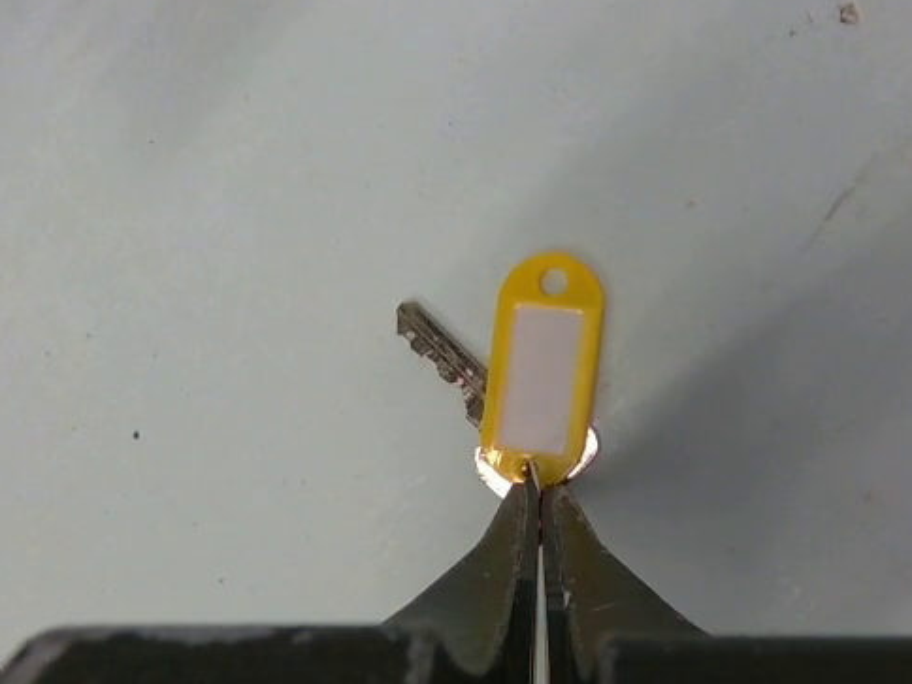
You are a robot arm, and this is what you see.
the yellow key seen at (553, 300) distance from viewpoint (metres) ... 0.156
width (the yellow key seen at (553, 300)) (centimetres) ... 2.3
